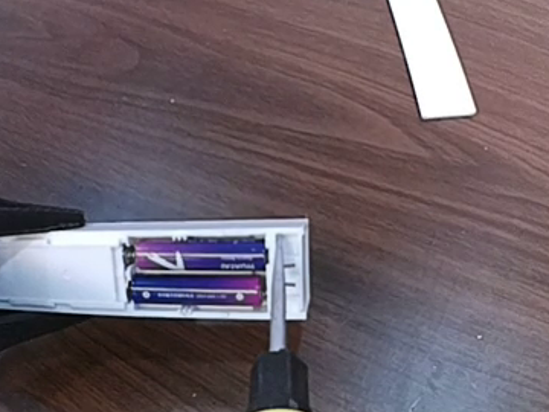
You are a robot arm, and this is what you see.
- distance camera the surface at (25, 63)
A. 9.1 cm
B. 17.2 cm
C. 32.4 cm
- C
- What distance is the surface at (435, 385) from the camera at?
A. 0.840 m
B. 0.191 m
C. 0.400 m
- B
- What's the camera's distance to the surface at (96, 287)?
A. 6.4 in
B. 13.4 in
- A
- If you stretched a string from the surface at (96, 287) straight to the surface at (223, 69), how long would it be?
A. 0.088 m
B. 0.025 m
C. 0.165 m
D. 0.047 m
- C
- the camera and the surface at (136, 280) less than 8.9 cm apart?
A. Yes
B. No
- B
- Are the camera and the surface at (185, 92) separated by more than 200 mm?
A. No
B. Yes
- B
